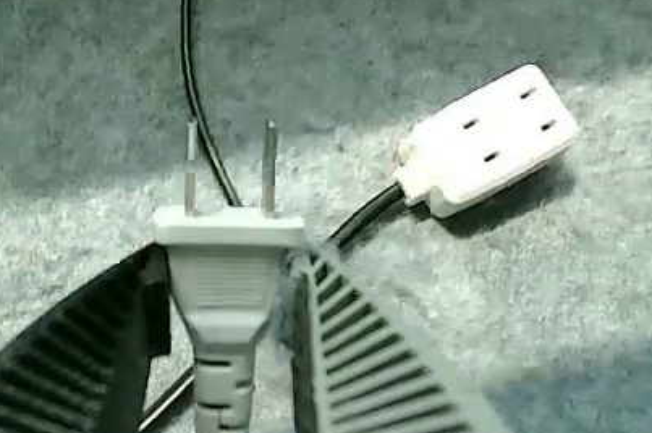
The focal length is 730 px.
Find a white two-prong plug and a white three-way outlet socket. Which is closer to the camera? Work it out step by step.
White two-prong plug: at (225, 267), depth ≈ 11.9 cm
White three-way outlet socket: at (487, 139), depth ≈ 22.9 cm
Compare the depths: 11.9 < 22.9
Closer to the camera: white two-prong plug
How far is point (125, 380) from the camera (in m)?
0.10
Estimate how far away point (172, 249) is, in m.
0.12
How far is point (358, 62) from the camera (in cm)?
25.4
